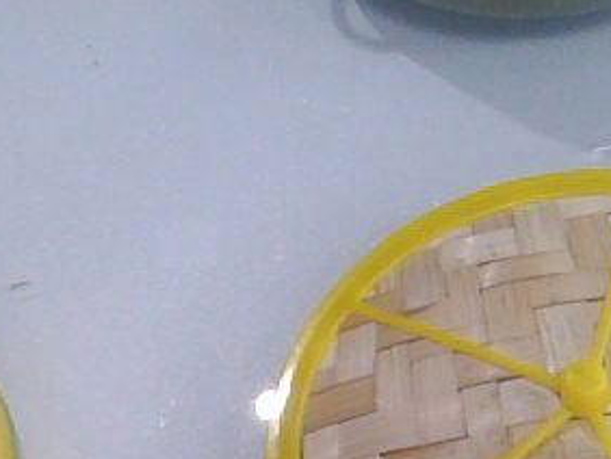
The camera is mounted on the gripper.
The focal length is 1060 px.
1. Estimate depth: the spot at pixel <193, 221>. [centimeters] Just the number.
47.2
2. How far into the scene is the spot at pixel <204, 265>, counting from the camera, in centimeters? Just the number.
45.6
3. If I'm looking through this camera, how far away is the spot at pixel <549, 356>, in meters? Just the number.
0.350
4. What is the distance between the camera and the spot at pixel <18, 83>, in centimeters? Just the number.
55.7
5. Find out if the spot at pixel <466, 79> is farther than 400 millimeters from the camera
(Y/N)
Y
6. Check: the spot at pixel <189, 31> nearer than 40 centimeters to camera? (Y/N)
N
